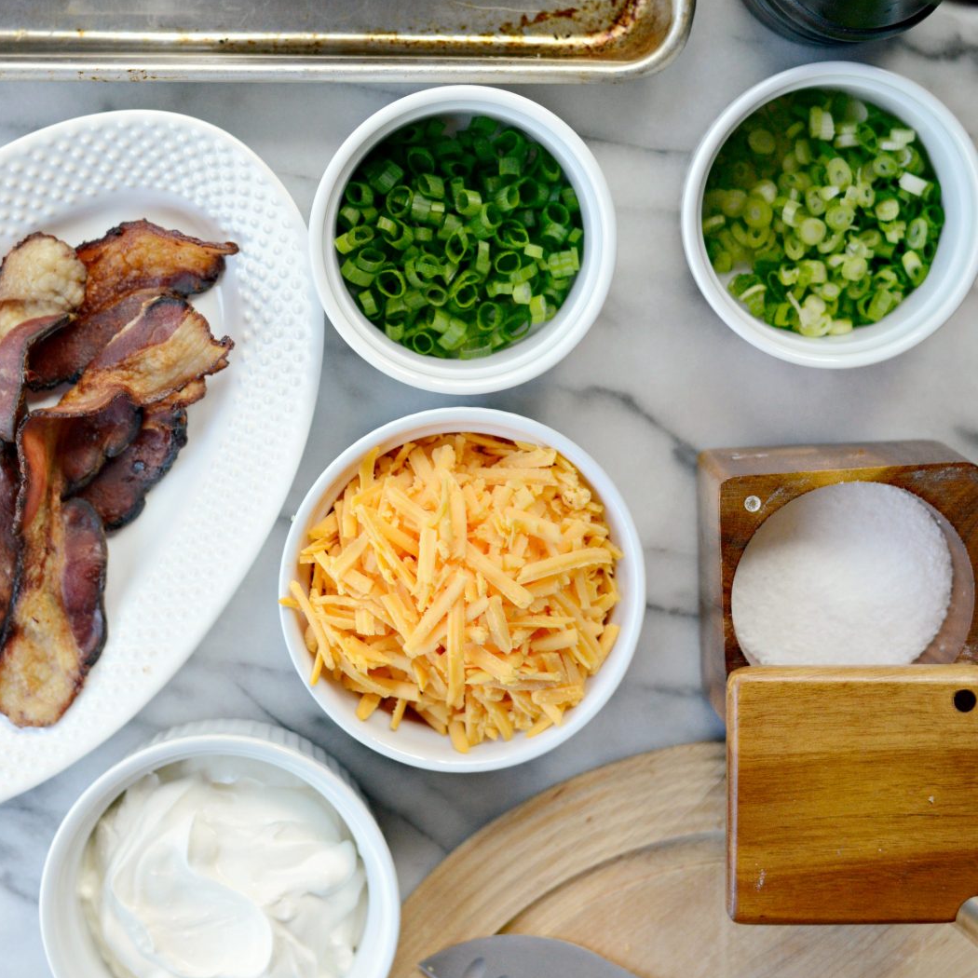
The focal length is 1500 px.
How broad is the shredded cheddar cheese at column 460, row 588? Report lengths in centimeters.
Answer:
9.4
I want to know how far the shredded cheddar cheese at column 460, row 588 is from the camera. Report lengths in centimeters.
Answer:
42.1
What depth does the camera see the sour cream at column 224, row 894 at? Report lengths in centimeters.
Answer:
44.0
